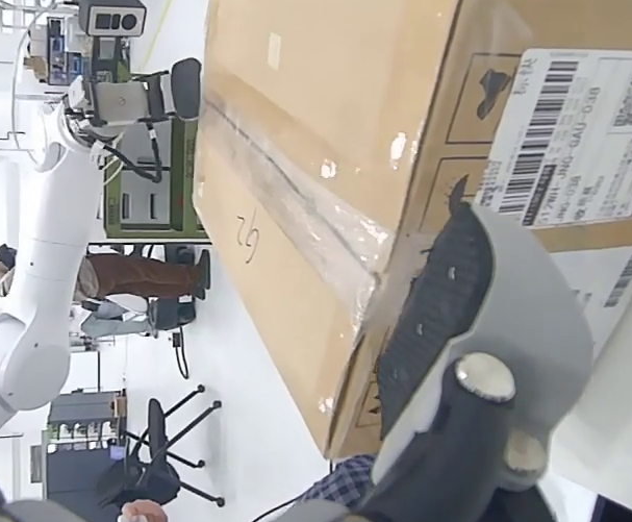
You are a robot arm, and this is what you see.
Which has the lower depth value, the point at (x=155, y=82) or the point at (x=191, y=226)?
the point at (x=155, y=82)
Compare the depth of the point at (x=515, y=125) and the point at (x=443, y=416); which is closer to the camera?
the point at (x=443, y=416)
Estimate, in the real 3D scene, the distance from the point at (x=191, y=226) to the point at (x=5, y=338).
about 60.1 inches
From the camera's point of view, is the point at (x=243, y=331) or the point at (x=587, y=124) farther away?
the point at (x=243, y=331)
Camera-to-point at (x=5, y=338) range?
about 20.8 inches
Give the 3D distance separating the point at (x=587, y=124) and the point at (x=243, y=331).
about 102.7 inches
